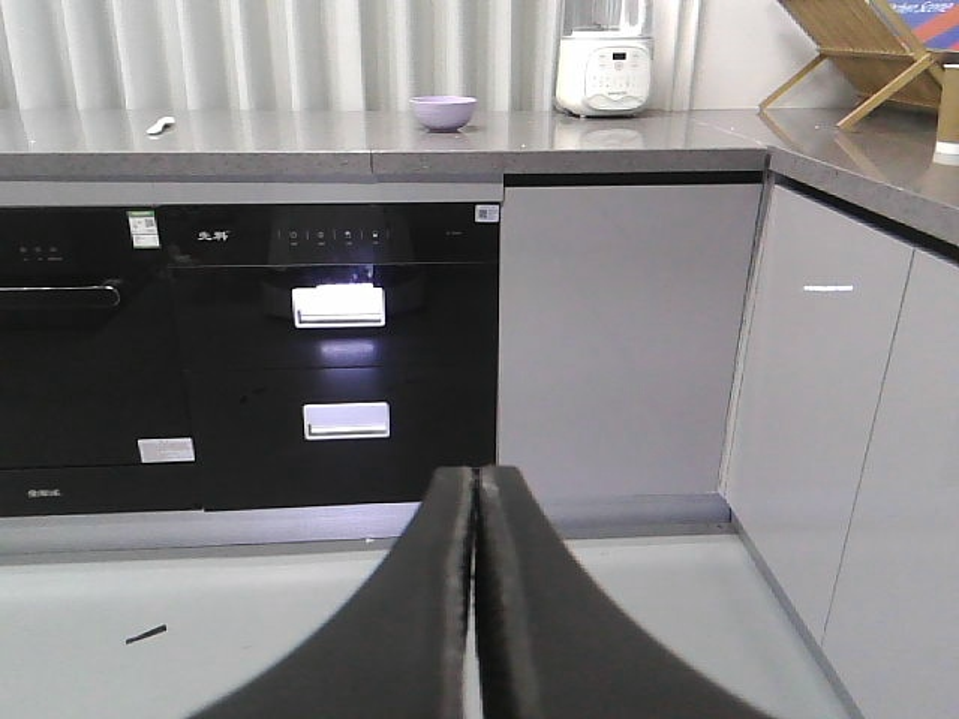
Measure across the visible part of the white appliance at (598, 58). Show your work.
Actual span ≈ 20.1 cm
Endpoints: (558, 58), (651, 58)
Span in the image = 651 - 558 = 93 px
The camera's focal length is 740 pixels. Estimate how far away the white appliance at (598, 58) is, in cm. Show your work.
Distance = focal length * actual span / span in the image = 740 * 20.1 / 93 = 159.9 cm
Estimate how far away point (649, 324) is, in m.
1.40
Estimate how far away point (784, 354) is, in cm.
127.2
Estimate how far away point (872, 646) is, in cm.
104.3
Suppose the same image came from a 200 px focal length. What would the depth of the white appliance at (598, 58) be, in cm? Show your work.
Distance = focal length * actual span / span in the image = 200 * 20.1 / 93 = 43.2 cm
